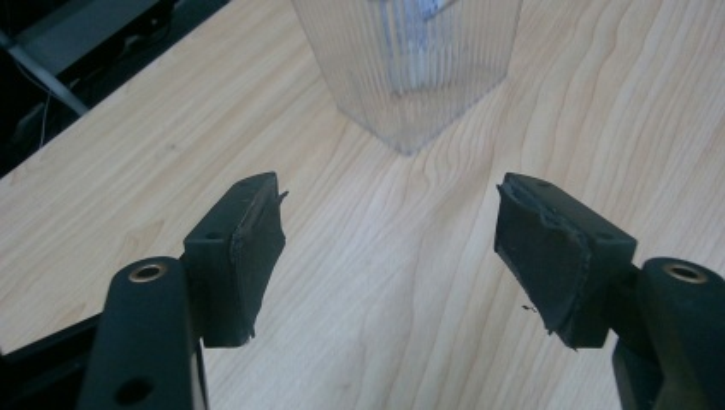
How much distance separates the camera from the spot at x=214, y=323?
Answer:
~7.5 centimeters
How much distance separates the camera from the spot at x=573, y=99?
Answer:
~23.2 centimeters
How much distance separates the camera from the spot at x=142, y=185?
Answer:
~27.7 centimeters
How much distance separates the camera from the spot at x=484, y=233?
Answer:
~19.6 centimeters
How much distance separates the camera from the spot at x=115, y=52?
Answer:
~169.2 centimeters
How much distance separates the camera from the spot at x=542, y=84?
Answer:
~24.5 centimeters
